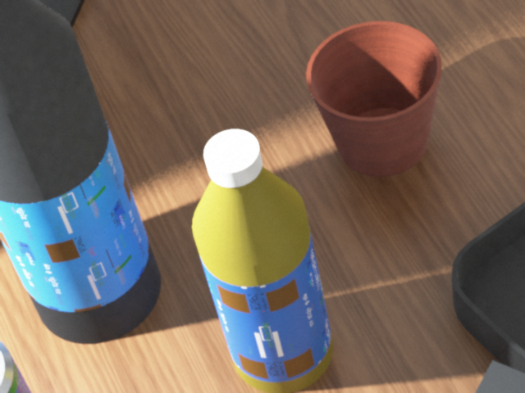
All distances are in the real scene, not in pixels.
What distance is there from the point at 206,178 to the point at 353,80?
0.419 feet

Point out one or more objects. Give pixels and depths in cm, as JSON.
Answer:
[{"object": "cup", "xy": [376, 88], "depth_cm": 101.5}]

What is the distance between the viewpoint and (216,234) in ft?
2.575

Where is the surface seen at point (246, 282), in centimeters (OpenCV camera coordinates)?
(-0.9, 4.9, 79.9)

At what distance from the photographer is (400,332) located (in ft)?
2.992

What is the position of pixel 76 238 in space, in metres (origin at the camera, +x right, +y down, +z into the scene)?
(-0.113, 0.026, 0.854)

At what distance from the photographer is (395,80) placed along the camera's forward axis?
1.007m

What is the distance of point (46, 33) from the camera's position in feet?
2.511

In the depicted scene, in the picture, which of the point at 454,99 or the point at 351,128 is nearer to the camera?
the point at 351,128

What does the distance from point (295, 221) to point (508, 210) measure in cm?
22.4

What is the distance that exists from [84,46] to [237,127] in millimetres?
160

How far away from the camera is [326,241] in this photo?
38.01 inches

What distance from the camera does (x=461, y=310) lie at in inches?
35.24

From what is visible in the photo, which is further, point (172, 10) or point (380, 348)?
point (172, 10)

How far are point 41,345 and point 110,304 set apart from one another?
68 mm

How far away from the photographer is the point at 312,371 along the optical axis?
0.889 m

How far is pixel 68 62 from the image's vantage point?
775 millimetres

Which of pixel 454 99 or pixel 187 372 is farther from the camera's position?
pixel 454 99
